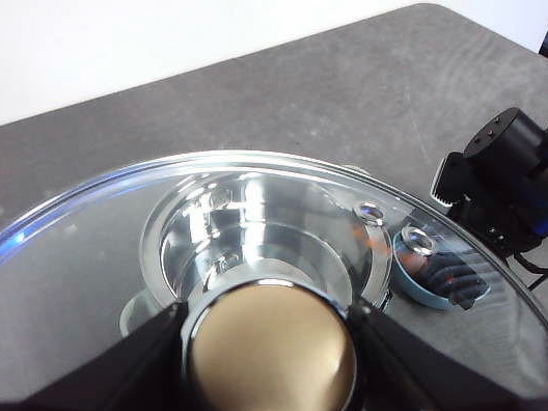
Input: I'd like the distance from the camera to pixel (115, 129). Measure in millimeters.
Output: about 781 mm
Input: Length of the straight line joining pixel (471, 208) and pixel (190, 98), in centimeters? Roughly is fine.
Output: about 55 cm
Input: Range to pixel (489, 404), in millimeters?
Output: about 66 mm
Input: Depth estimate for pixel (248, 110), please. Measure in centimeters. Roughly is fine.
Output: about 82 cm
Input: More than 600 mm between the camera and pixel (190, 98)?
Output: yes
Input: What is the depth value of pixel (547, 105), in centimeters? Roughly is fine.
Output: about 85 cm
